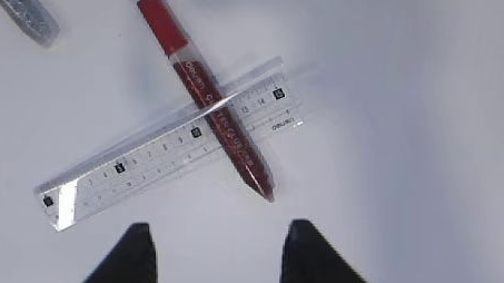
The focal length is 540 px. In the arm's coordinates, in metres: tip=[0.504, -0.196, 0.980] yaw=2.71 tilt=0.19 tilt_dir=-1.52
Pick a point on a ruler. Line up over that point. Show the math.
Ruler: pixel (167, 157)
Going straight down, the gripper lands at: (240, 83)
Error right in the image ~ -0.041 m
Error up in the image ~ -0.041 m
Image right, in the arm's axes = (cos(yaw), sin(yaw)) = (cos(2.71), sin(2.71)) = (-0.908, 0.418)
Image up, in the arm's axes = (-sin(yaw), cos(yaw)) = (-0.418, -0.908)
Move = error right * image right + error up * image up = -0.041 * (-0.908, 0.418) + (-0.041) * (-0.418, -0.908) = (0.054, 0.020) m
Target = tip + move = (0.504, -0.196) + (0.054, 0.020) = (0.558, -0.176) m
Distance to move = sqrt(0.054**2 + 0.020**2) = 0.058 m
Already lined up (within 0.02 m)? 0.058 >= 0.02, so no
